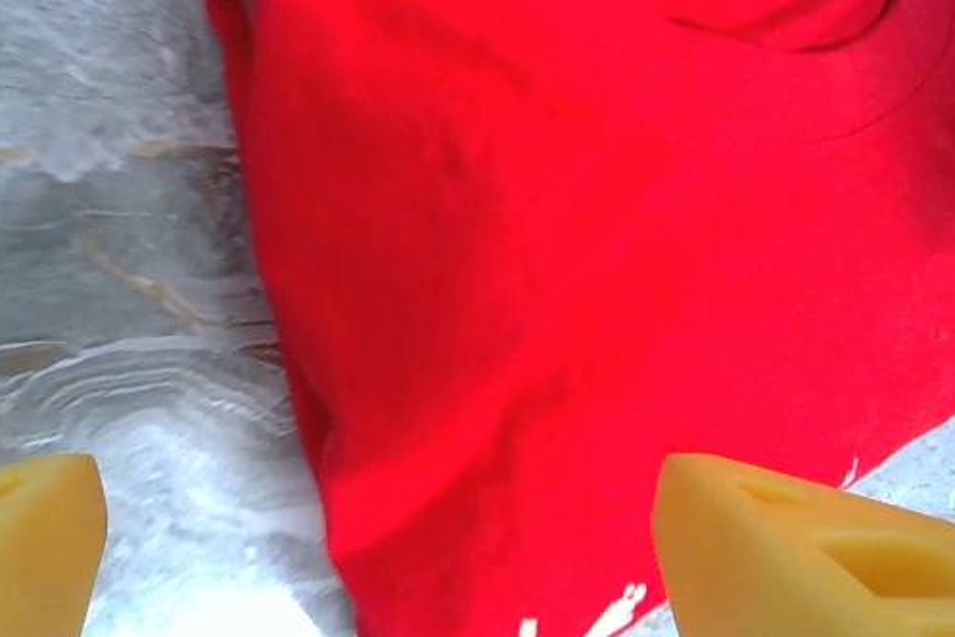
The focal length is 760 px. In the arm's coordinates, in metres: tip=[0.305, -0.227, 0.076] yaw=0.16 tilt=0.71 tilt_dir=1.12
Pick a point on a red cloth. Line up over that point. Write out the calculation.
Red cloth: at (603, 127)
Spot straight below the gripper: (245, 427)
Gap right in the image: about 0.057 m
Gap up in the image: about 0.057 m
Image right, in the arm's axes = (cos(yaw), sin(yaw)) = (cos(0.16), sin(0.16)) = (0.987, 0.159)
Image up, in the arm's axes = (-sin(yaw), cos(yaw)) = (-0.159, 0.987)
Move = gap right * image right + gap up * image up = 0.057 * (0.987, 0.159) + 0.057 * (-0.159, 0.987) = (0.047, 0.065) m
New position = tip + move = (0.305, -0.227) + (0.047, 0.065) = (0.352, -0.162) m
Distance to move = sqrt(0.047^2 + 0.065^2) = 0.080 m
Lined up to begin with (within 0.02 m)? 0.080 >= 0.02, so no
